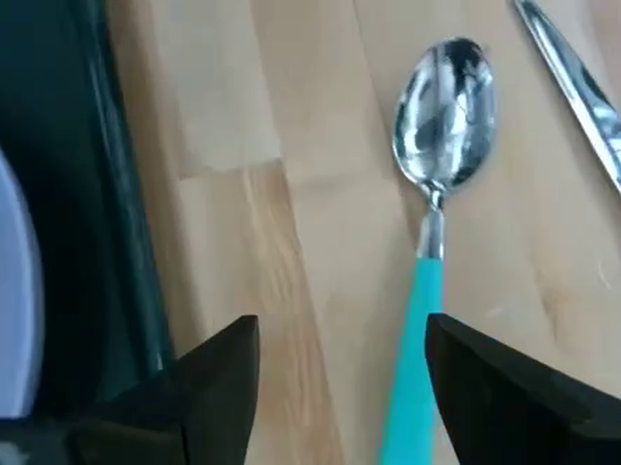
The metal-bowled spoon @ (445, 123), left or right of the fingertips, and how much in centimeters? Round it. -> right 4
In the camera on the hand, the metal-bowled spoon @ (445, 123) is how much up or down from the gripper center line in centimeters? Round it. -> up 5
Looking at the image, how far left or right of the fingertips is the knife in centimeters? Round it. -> right 10
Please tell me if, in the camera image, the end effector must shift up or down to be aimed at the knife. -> up
